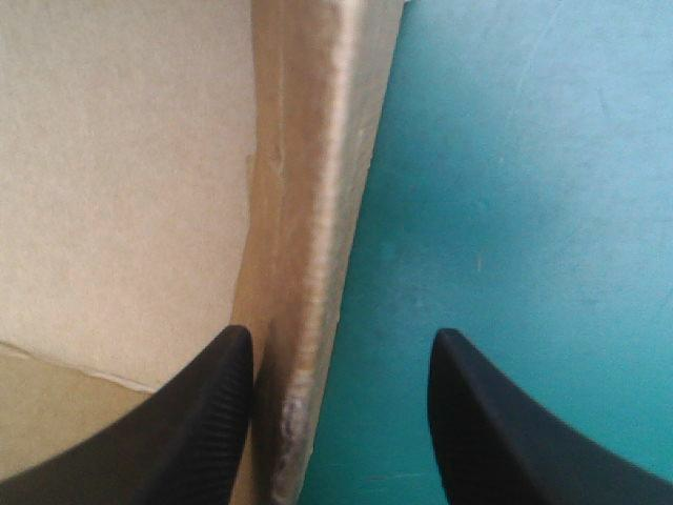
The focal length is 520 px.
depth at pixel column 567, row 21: 15cm
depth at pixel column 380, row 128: 17cm
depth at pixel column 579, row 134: 16cm
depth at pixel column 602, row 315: 17cm
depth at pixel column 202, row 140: 18cm
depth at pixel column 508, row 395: 9cm
